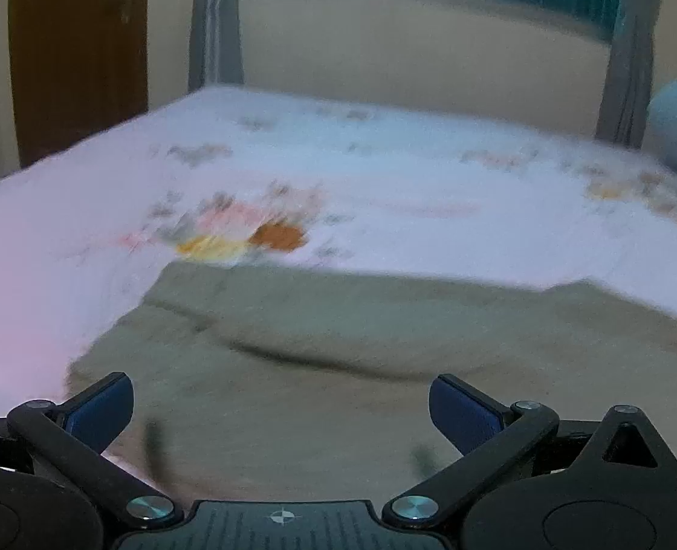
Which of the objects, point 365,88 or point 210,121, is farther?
point 365,88

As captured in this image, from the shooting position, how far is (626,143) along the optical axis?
1583mm

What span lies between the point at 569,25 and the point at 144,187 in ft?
5.975

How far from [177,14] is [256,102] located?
0.862 metres

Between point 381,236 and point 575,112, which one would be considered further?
point 575,112

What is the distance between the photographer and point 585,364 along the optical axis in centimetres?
26.8

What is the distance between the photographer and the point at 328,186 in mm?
554

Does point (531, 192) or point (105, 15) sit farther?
point (105, 15)

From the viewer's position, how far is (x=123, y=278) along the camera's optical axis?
1.069 ft

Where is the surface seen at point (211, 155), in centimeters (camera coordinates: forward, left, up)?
(63.5, 18.5, 17.7)

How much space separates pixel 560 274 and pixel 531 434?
14.29 inches

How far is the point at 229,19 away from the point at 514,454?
1.789 metres

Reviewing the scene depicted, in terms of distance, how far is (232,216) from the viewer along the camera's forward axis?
452 mm

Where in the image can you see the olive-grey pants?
[343, 364]

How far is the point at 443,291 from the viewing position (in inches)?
12.57

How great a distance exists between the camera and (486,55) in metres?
1.576

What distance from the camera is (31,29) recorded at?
155.0 cm

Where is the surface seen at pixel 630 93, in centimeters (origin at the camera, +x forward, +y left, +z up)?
(148.6, -123.7, 73.2)

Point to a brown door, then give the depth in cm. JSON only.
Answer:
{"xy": [77, 2], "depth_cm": 150.1}
